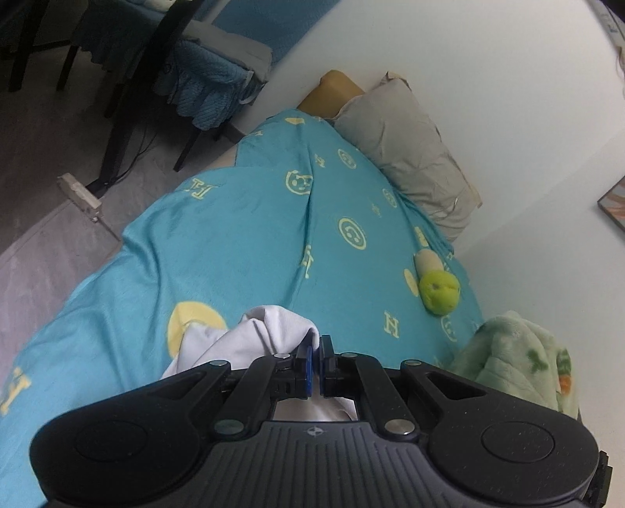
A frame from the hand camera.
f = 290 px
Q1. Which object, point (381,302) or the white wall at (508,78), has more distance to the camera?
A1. I think the white wall at (508,78).

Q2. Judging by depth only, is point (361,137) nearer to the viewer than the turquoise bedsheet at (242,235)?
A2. no

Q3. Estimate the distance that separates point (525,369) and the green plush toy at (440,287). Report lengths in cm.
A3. I'd say 34.4 centimeters.

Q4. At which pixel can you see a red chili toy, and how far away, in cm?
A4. I'd need a view that shows the red chili toy, and this one doesn't.

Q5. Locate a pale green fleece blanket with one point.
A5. (516,356)

